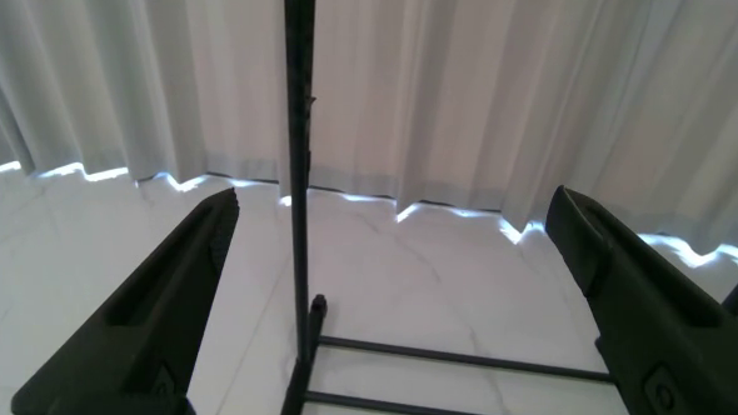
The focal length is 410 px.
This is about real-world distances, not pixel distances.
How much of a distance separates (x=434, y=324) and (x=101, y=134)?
4.170ft

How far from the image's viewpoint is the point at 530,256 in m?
1.275

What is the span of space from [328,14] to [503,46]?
1.655ft

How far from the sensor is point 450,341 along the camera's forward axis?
97.7 cm

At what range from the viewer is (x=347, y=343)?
924 mm

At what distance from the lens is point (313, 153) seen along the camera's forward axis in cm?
140.2

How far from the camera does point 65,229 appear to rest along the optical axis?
1181 millimetres

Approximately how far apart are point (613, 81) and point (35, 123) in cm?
180.9

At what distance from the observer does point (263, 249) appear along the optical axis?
3.932ft

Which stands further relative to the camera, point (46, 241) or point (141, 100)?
point (141, 100)

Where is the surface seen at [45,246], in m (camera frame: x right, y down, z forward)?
(-0.908, 0.111, 1.114)

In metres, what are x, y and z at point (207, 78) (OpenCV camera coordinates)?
(-0.525, -0.421, 1.309)

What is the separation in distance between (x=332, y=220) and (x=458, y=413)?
71.3 cm

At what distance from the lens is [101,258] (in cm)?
110.1

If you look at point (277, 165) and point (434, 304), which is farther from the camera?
point (277, 165)

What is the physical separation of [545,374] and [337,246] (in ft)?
2.115

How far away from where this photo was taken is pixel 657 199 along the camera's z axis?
4.359 ft

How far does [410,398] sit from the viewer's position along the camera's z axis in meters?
0.837

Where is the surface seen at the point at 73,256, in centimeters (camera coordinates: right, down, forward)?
(-81.4, 13.6, 109.3)

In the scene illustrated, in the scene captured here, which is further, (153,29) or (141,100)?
(141,100)

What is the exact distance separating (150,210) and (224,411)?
779mm
